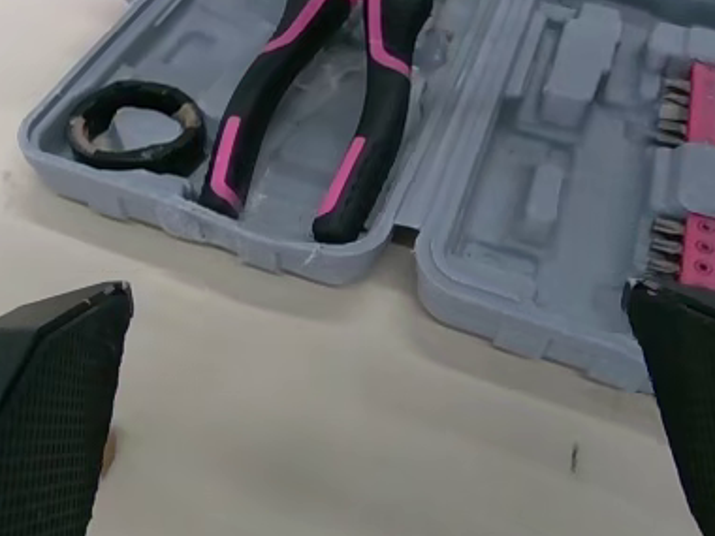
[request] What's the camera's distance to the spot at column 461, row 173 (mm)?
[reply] about 224 millimetres
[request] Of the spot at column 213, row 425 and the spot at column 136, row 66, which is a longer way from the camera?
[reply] the spot at column 136, row 66
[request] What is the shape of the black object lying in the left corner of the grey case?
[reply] The object is shaped like a ring with an open centre.
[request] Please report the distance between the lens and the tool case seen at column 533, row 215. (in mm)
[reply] about 222 millimetres
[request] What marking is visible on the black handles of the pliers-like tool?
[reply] The black handles are marked with pink stripes.
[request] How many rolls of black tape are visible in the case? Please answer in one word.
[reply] One
